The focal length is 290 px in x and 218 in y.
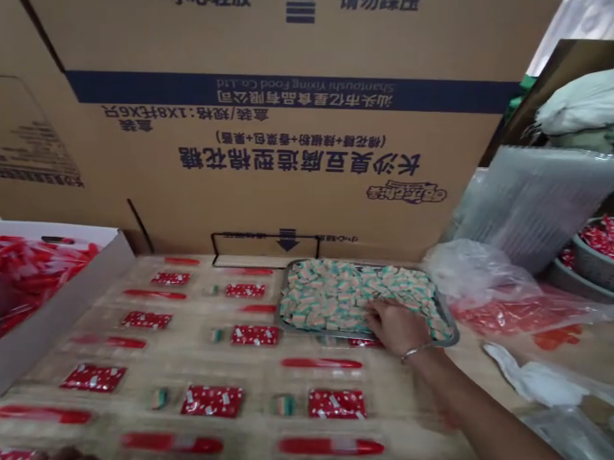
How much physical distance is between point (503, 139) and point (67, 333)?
73.67 inches

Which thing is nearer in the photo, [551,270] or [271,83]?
[271,83]

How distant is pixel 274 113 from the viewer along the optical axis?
0.41 meters

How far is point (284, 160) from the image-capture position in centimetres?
47.5

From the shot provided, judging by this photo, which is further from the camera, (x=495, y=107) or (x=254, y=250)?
(x=254, y=250)

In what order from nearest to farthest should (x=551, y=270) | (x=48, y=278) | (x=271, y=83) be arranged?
1. (x=271, y=83)
2. (x=48, y=278)
3. (x=551, y=270)

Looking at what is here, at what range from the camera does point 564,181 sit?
44.3 cm

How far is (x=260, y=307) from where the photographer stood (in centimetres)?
56.9

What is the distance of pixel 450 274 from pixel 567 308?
176 millimetres

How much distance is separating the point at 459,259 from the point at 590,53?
1183 millimetres

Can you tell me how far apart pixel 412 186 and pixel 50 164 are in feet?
2.19

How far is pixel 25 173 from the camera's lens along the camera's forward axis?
540mm

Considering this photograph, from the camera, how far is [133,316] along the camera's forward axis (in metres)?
0.54

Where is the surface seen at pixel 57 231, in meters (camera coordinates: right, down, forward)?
(-0.551, 0.001, 0.626)

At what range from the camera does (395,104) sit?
1.295 ft

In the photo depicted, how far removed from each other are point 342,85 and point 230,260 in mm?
517

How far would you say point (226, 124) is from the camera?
423 millimetres

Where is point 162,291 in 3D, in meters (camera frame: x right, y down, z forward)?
(-0.290, 0.159, 0.591)

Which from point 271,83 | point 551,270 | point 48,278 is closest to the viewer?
point 271,83

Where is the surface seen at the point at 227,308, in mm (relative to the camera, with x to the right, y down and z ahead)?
(-149, 192, 563)

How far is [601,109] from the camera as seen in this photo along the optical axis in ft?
3.02

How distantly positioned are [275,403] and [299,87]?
0.58m

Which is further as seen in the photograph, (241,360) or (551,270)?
(551,270)
